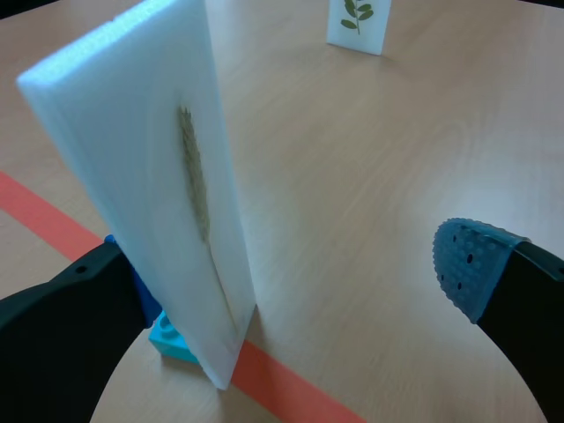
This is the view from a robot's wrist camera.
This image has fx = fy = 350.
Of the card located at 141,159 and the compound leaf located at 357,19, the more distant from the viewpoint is the compound leaf.
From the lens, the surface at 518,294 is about 8.0 cm away.
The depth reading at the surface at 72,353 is 7.5 cm.
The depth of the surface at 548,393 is 7.7 cm.
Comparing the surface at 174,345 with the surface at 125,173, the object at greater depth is the surface at 174,345.
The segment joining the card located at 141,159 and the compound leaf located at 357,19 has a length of 35.2 cm.
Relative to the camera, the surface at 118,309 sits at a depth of 8.8 cm.
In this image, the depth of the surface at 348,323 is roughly 17.6 cm.
